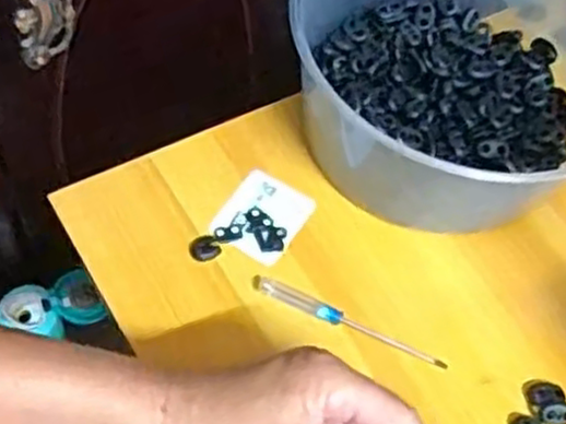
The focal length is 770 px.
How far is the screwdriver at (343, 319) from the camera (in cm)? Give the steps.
Edge pixels: (252, 278), (444, 368)
True span across the view ≈ 13.1 cm
Span in pixels = √((444 - 252)² + (368 - 278)²) = 212 px
Distance = focal length · true span / span in pixels = 770 · 13.1 / 212 = 47.6 cm
